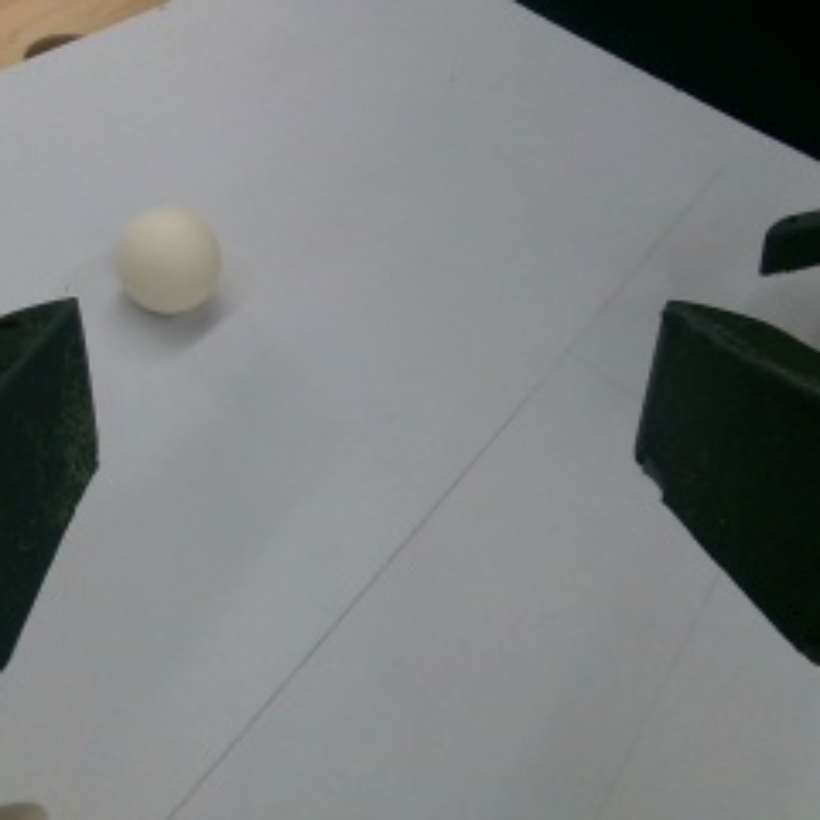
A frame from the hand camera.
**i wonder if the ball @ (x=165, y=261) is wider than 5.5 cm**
No

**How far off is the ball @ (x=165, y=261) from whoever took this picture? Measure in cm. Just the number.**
26.7

